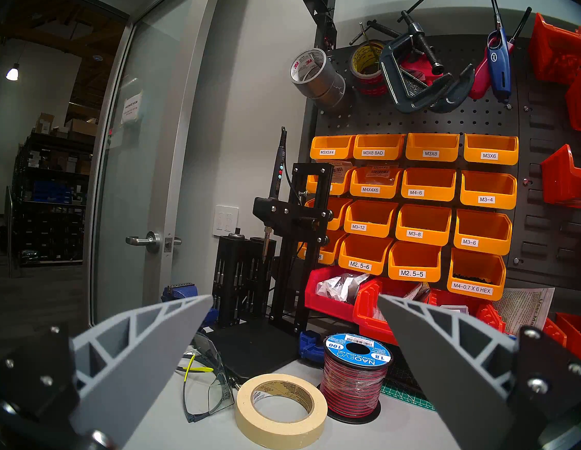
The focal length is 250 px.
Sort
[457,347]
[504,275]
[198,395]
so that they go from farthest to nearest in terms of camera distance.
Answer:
[504,275] > [198,395] > [457,347]

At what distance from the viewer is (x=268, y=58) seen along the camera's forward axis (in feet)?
2.885

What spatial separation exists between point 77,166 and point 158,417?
13.858 ft

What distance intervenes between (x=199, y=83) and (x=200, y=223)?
2.106ft

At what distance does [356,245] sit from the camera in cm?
51.5

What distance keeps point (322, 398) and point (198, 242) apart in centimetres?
84.3

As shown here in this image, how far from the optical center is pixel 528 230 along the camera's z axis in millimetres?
396

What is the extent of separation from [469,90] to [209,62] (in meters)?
1.092

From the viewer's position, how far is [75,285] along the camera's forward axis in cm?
232.5

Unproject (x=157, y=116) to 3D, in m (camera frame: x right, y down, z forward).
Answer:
(-0.604, -0.494, 1.076)

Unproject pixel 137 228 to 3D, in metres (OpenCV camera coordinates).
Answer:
(-0.721, 0.015, 1.126)

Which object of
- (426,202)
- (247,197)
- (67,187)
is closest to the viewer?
(426,202)

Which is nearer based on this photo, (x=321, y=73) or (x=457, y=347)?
(x=457, y=347)

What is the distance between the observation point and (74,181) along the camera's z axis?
315.5 centimetres

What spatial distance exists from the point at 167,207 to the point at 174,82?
504 millimetres

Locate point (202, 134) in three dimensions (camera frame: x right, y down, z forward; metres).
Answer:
(-0.375, -0.386, 1.044)

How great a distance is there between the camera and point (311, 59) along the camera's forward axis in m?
0.502

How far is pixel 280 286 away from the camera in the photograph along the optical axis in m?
0.531

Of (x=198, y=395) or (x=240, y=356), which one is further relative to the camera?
(x=240, y=356)

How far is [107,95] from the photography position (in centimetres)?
142.3

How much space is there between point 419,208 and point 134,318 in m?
0.486

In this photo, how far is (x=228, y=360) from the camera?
0.381m

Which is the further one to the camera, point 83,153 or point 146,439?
point 83,153
